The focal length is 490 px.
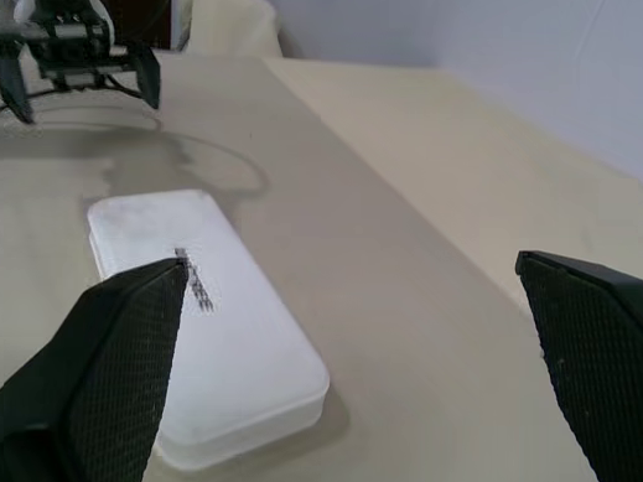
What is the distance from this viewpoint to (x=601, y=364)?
0.07 m

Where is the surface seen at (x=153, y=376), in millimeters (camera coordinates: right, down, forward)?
(-28, 23, 81)

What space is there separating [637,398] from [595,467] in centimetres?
1.7

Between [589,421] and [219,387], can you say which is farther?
[219,387]

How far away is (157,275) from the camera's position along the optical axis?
0.09 meters

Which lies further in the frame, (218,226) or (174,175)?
(174,175)

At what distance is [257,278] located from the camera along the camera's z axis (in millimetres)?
301

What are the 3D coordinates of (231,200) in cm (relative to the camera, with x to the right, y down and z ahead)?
(-7.5, -3.4, 40.7)

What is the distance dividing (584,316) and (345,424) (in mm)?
190

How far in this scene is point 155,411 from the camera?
0.08 metres

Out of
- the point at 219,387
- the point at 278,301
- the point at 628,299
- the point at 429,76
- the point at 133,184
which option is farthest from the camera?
the point at 429,76

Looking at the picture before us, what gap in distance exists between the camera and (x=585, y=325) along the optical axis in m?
0.08

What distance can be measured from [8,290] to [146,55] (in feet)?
0.71

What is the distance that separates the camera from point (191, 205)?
354 mm

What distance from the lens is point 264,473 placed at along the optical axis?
21.9 cm

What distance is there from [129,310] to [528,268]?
0.247ft

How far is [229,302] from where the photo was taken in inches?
10.95

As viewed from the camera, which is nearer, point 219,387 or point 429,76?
point 219,387

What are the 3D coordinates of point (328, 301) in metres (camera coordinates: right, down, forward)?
(0.005, 0.040, 0.323)

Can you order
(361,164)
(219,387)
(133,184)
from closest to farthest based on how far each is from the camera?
(219,387)
(133,184)
(361,164)

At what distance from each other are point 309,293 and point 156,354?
246 millimetres

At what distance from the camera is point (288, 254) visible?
0.36 meters

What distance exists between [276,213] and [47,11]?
228 mm
